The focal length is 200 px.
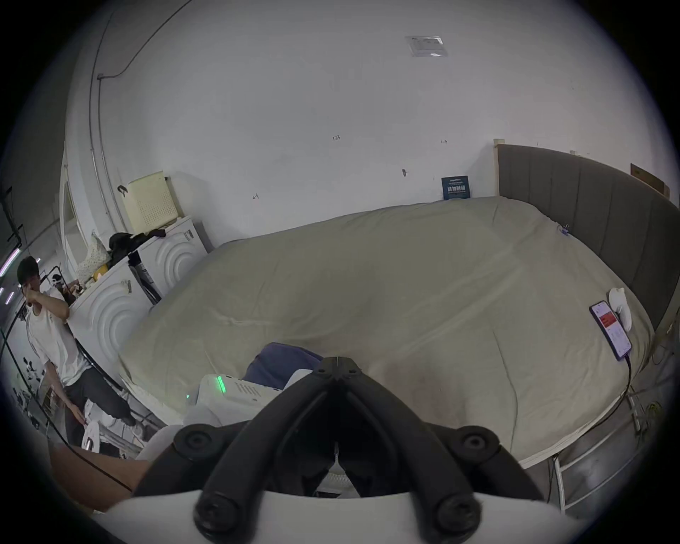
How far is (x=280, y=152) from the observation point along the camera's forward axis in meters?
1.074

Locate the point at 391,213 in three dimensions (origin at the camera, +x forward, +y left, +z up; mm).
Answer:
(995, -265, 309)

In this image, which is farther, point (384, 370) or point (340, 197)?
point (340, 197)

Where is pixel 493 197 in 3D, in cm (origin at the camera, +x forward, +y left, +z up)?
(86.3, -86.4, 42.1)

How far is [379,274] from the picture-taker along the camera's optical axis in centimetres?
56.0

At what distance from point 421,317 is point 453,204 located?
0.806 m

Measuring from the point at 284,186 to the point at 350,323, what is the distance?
1.085 metres

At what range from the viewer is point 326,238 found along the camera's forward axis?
0.909 meters

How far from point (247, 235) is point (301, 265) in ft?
3.140

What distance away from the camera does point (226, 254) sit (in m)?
1.158

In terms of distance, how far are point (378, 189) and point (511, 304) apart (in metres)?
0.981

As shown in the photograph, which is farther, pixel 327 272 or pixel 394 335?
pixel 327 272

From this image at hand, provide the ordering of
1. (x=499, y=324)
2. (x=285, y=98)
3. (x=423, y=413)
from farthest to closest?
(x=285, y=98) → (x=499, y=324) → (x=423, y=413)

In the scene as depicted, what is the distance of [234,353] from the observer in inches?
16.83

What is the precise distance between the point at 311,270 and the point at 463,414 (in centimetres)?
59.1

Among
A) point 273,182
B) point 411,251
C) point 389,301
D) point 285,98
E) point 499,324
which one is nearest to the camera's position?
point 499,324

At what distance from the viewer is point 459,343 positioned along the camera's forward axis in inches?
12.36

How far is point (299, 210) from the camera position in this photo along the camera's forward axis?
1.268 meters

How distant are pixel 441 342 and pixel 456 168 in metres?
1.094

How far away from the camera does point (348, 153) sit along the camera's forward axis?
1.030 m

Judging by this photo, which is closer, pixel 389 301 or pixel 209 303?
pixel 389 301

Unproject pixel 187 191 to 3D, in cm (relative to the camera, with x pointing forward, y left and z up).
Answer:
(128.8, 129.0, 68.7)

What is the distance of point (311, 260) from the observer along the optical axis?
0.750 meters
